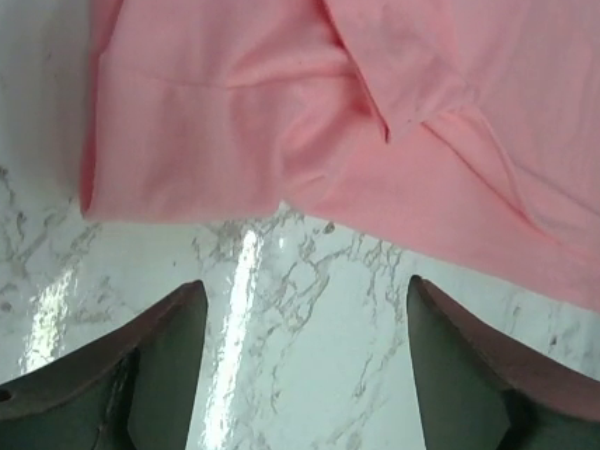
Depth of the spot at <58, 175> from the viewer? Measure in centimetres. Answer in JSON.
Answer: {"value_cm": 18.8}
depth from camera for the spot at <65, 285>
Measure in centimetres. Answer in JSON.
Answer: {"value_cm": 19.4}
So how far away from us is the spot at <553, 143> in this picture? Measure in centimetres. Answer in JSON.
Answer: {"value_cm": 41.9}
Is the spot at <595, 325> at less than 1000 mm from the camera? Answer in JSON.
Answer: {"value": true}
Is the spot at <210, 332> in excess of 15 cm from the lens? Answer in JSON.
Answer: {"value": true}
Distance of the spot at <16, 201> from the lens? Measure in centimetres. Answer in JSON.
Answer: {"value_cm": 18.0}
